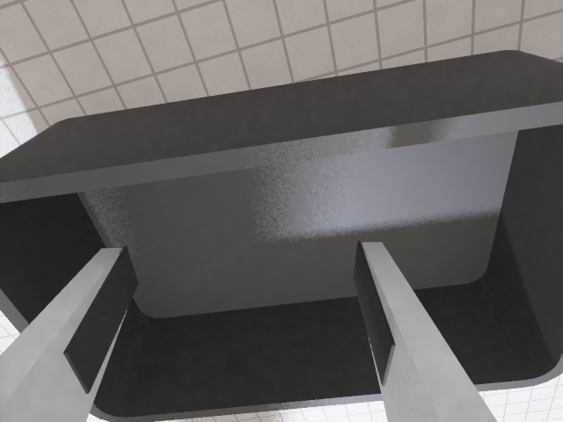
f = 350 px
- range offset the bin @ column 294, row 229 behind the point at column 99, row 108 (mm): 32
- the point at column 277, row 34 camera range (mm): 133
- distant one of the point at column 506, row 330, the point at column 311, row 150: point at column 506, row 330
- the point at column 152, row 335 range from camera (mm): 203
